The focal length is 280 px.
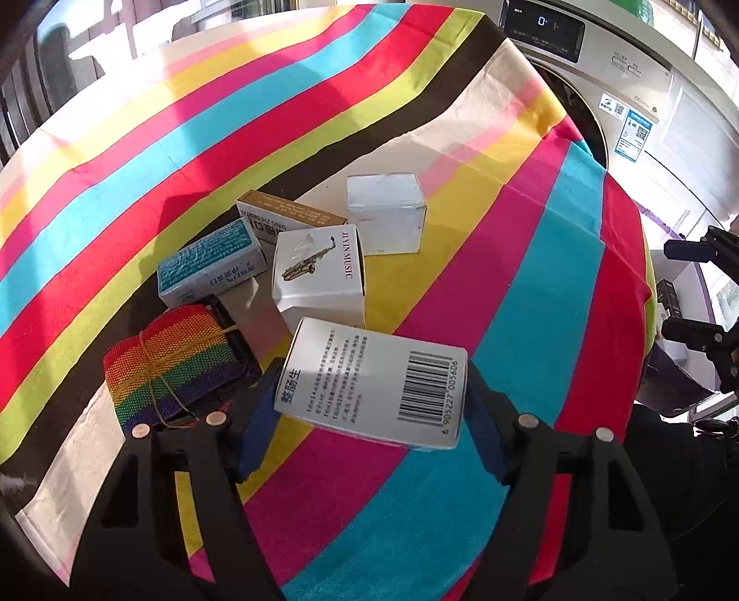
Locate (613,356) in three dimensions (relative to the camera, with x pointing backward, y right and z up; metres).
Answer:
(-0.140, 0.166, -0.046)

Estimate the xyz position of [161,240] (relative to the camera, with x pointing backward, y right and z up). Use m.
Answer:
(-0.192, -0.180, 0.042)

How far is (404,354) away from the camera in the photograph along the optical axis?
10.3 centimetres

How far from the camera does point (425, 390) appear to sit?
0.312ft

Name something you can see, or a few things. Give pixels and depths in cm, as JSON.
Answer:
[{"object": "desk", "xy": [531, 296], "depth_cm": 16.3}, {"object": "barcode box", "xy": [374, 384], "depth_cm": 9.7}]

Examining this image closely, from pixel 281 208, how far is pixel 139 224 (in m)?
0.169

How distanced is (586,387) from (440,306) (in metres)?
0.110

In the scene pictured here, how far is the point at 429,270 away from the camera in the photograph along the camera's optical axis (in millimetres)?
173

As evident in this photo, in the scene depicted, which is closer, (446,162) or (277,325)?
(277,325)

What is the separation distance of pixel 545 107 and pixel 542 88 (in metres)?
0.026

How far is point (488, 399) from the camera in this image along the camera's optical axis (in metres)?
0.085

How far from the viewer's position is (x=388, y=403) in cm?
9.3

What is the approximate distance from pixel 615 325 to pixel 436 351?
0.526 feet

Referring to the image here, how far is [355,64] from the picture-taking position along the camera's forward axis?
30.9 centimetres

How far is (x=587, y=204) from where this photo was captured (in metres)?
0.223

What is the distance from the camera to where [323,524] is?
0.098m

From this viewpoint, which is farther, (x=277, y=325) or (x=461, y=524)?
(x=277, y=325)

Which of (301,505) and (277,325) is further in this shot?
(277,325)
